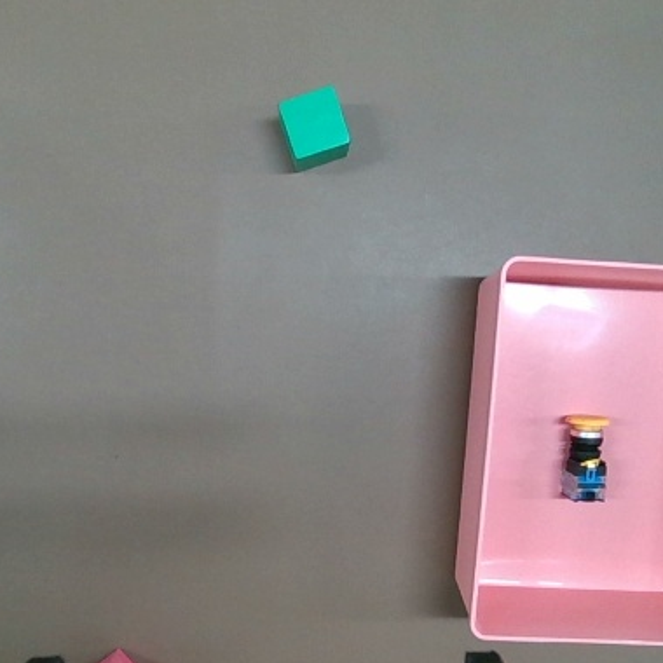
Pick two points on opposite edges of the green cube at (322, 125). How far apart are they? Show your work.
Real size ~ 5.1 cm
Endpoints: (286, 136), (345, 119)
Size in the image = sqrt((345 - 286)**2 + (136 - 119)**2) = 61 px
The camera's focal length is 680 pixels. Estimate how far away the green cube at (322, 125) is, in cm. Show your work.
Distance from the camera = focal length * real size / size in the image = 680 * 5.1 / 61 = 56.9 cm
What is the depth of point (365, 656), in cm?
68.3
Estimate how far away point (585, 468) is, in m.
0.622
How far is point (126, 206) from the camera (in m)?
0.621
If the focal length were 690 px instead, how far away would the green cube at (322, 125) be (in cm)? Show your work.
Distance from the camera = focal length * real size / size in the image = 690 * 5.1 / 61 = 57.7 cm
